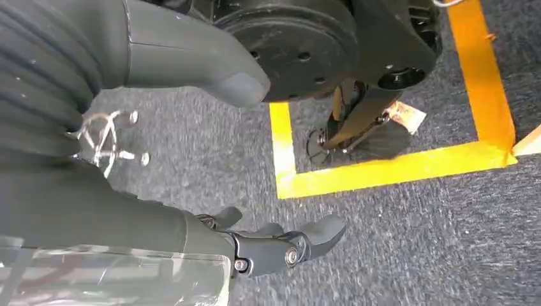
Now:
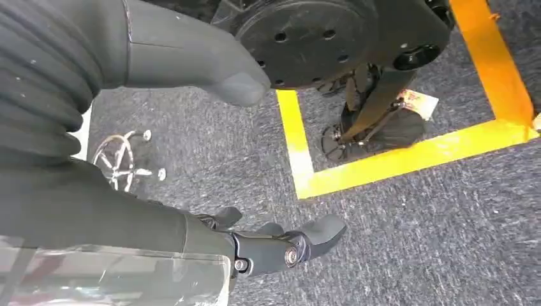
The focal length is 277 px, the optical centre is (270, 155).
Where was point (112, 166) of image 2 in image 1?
[95, 146]
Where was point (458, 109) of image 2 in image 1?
[444, 126]
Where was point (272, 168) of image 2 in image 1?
[256, 165]
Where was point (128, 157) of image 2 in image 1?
[112, 138]
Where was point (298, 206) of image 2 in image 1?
[278, 205]
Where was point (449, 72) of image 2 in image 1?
[439, 89]
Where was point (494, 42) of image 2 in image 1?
[486, 63]
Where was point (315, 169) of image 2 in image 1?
[298, 171]
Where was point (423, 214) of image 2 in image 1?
[397, 227]
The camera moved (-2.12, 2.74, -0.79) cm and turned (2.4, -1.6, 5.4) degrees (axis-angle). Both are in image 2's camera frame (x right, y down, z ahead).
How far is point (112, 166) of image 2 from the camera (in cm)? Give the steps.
In image 1: (95, 146)
Lens distortion: small
Corrected for the turn = (95, 146) rotated by (-2.4, 1.6, -5.4) degrees = (106, 174)
Disparity in y = 174 - 166 = 8 px, too small to triangulate
Depth by eye: about 116.1 cm
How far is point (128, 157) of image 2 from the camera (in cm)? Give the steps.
In image 1: (112, 138)
Lens distortion: small
Corrected for the turn = (112, 138) rotated by (-2.4, 1.6, -5.4) degrees = (122, 164)
Disparity in y = 164 - 157 = 7 px, too small to triangulate
Depth by eye: about 111.2 cm
